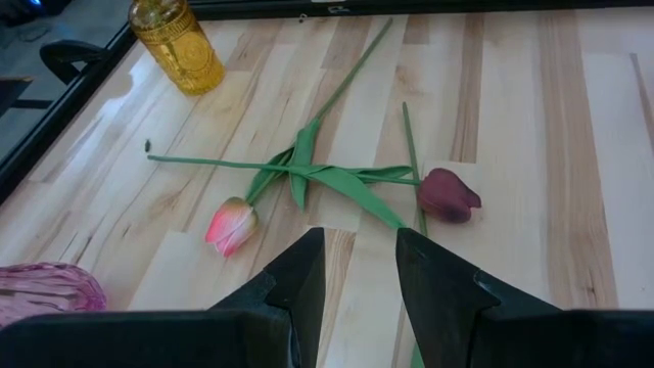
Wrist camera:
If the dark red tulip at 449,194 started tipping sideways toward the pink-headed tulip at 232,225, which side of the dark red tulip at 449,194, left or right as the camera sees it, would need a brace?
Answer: Left
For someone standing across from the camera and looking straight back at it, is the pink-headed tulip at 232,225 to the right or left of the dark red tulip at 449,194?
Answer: Right
